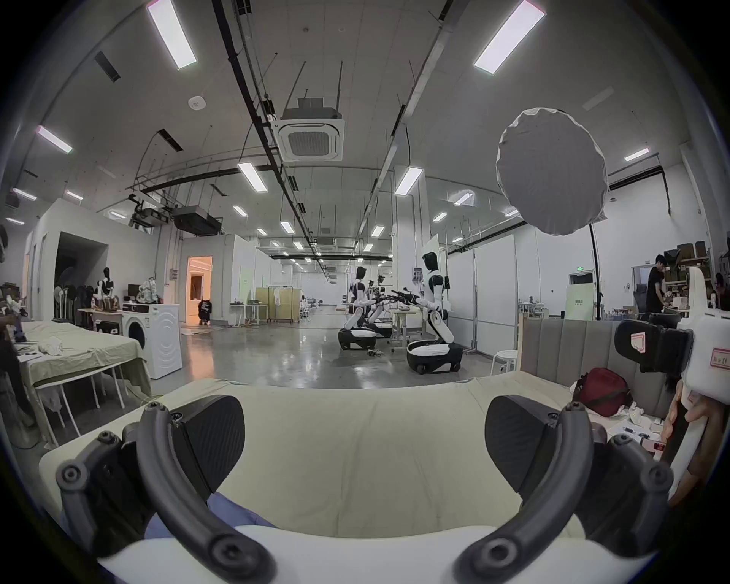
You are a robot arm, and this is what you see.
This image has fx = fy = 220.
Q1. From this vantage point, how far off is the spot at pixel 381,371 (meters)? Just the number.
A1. 2.79

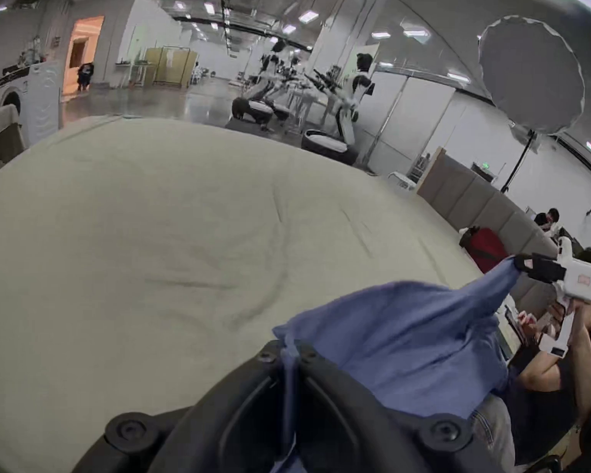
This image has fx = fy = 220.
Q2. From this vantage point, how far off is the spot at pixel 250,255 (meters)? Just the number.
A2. 0.33

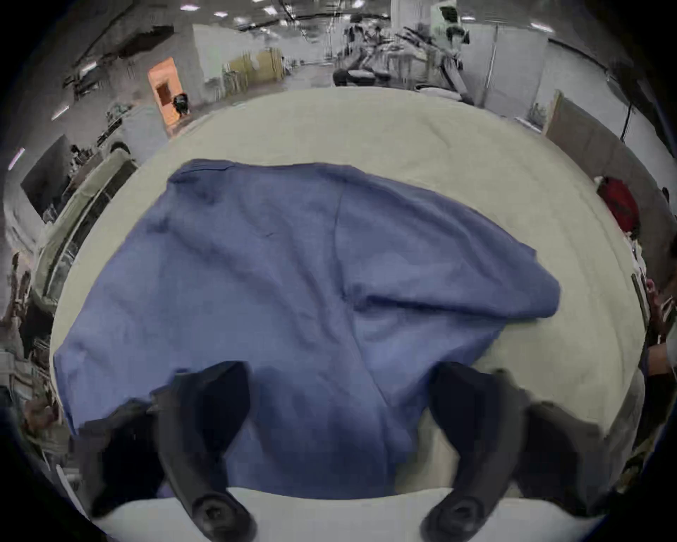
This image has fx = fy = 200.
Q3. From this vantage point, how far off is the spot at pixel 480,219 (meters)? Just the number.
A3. 0.12

